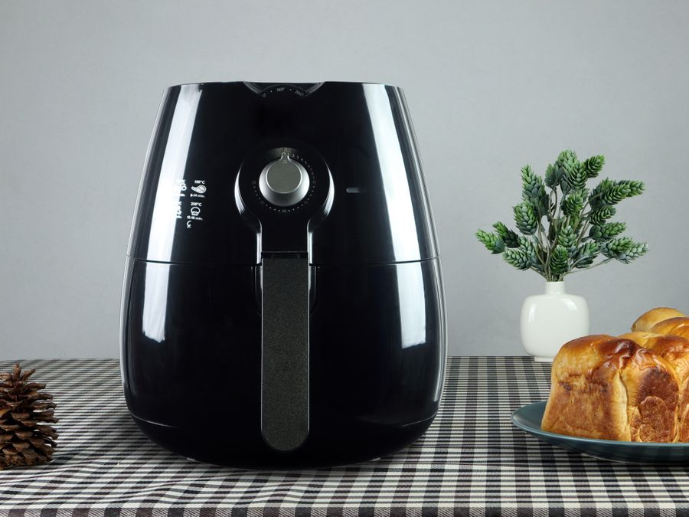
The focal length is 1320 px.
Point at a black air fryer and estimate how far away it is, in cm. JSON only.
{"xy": [284, 276], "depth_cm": 107.4}
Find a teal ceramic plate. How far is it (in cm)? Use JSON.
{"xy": [671, 453], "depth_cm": 111.4}
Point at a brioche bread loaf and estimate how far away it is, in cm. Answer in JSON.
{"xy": [651, 384], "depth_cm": 117.6}
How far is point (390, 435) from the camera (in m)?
1.131
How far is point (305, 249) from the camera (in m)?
1.083
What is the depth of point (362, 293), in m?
1.100
